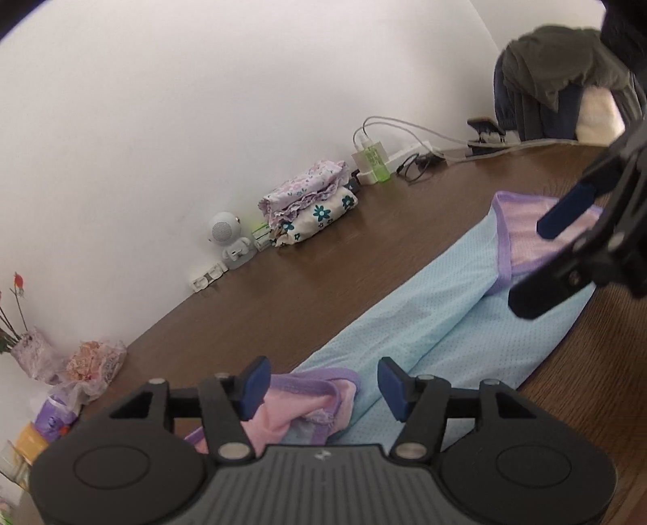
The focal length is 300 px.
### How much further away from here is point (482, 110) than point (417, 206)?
416 mm.

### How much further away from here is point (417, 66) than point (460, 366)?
562 mm.

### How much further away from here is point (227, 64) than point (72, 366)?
88 mm.

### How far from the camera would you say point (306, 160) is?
733 mm.

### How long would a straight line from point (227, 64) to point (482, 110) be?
878 mm.

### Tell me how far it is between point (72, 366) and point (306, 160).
780 mm.

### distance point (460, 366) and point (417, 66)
976 mm.

